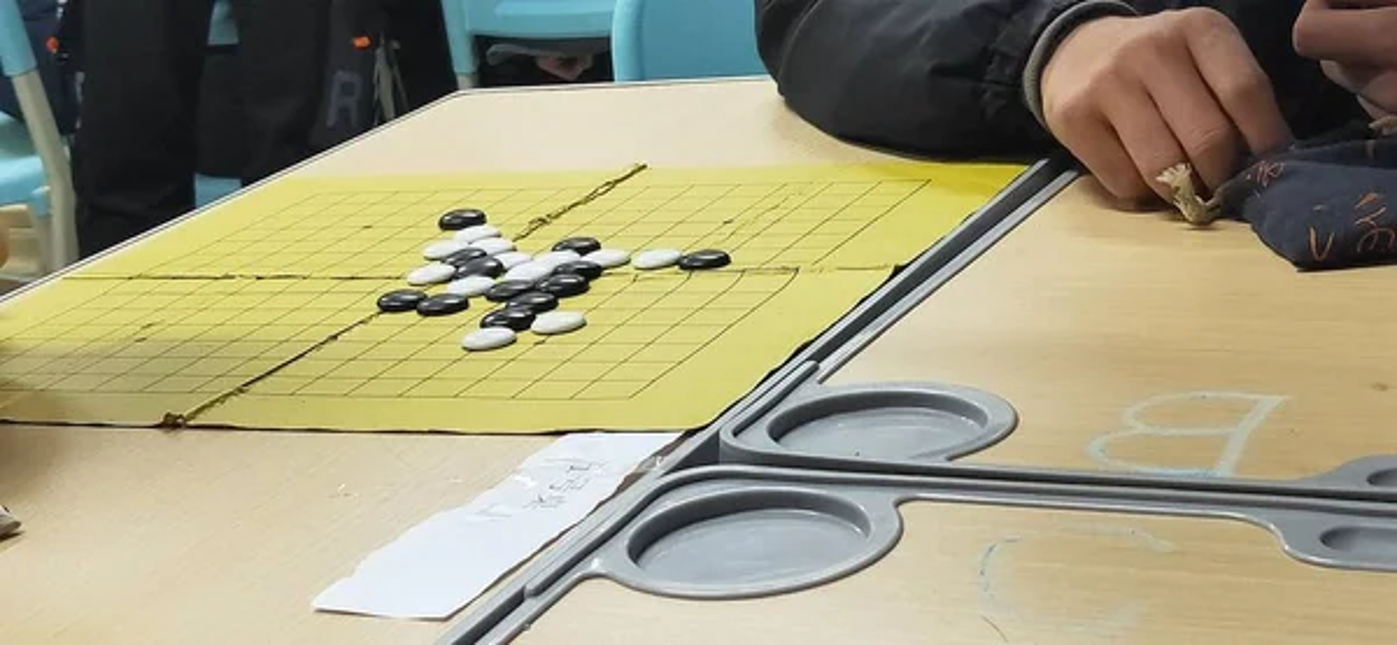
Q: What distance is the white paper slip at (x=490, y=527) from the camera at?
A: 845 mm
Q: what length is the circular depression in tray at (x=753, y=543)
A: 83 mm
